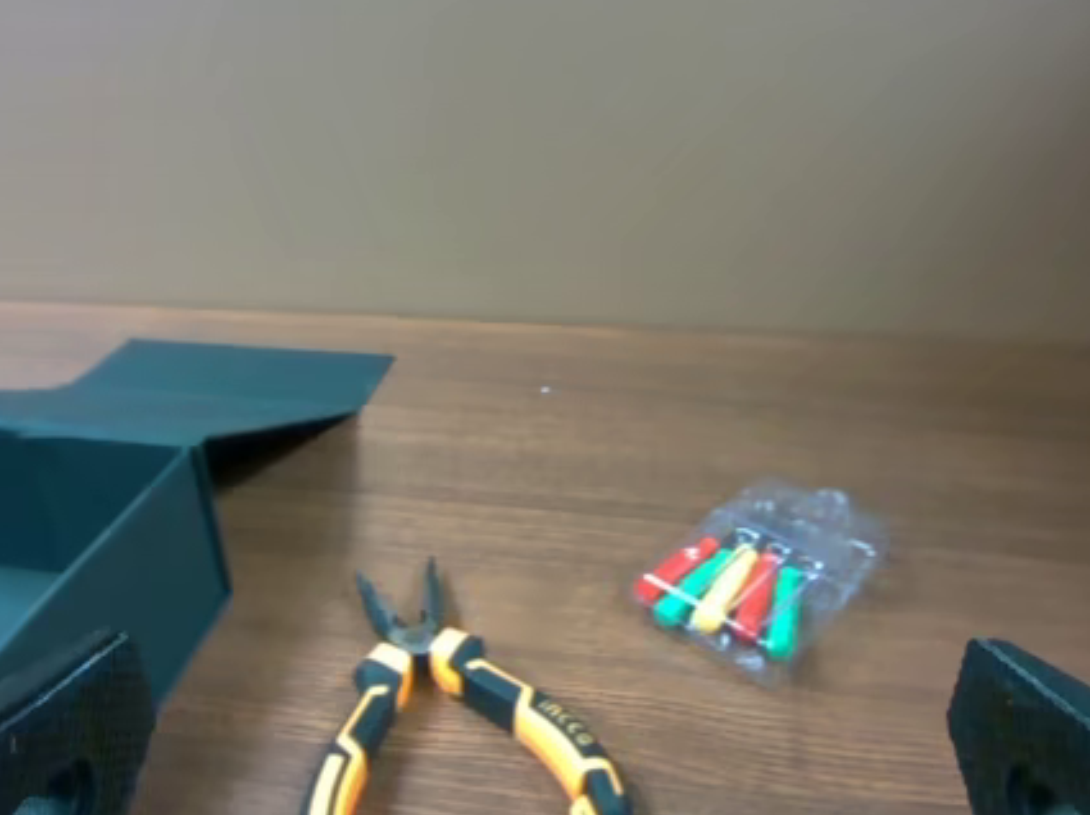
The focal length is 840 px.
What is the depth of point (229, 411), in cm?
51.3
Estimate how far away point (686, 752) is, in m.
0.30
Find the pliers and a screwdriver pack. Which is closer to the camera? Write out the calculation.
Pliers: at (427, 647), depth ~ 32.4 cm
Screwdriver pack: at (770, 567), depth ~ 36.5 cm
Depths: 32.4 < 36.5
Closer to the camera: pliers
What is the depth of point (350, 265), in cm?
63.8
